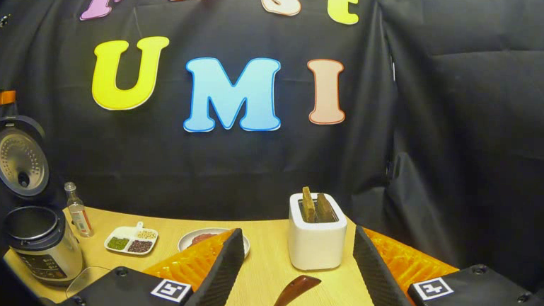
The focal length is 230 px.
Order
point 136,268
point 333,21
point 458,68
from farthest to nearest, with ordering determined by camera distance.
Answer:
point 333,21 → point 458,68 → point 136,268

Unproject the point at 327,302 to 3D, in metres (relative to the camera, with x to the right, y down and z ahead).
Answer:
(0.099, 0.353, 0.361)

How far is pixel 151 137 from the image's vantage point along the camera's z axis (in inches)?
30.81

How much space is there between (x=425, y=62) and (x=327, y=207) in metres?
0.792

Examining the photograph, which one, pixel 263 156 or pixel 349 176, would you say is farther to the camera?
pixel 349 176

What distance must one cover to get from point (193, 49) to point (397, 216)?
117.0 cm

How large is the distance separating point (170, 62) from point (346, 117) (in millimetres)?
805

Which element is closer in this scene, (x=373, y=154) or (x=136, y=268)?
(x=136, y=268)

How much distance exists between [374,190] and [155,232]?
0.940m

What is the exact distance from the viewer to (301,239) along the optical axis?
0.460 m

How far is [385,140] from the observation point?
95.7cm

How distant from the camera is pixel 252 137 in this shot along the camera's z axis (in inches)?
34.59

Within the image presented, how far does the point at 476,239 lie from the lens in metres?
0.499

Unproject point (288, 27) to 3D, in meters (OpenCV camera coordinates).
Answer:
(0.060, -0.617, 0.850)

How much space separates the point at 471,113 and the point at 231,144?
904mm

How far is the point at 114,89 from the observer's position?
2.290 feet

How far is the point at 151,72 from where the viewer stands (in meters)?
0.731

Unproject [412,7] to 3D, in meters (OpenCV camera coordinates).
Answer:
(0.648, -0.784, 0.704)

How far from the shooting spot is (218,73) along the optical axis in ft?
2.657

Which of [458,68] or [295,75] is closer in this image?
[458,68]

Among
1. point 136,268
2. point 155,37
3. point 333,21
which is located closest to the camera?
point 136,268

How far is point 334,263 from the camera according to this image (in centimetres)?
46.9

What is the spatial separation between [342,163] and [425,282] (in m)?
0.977
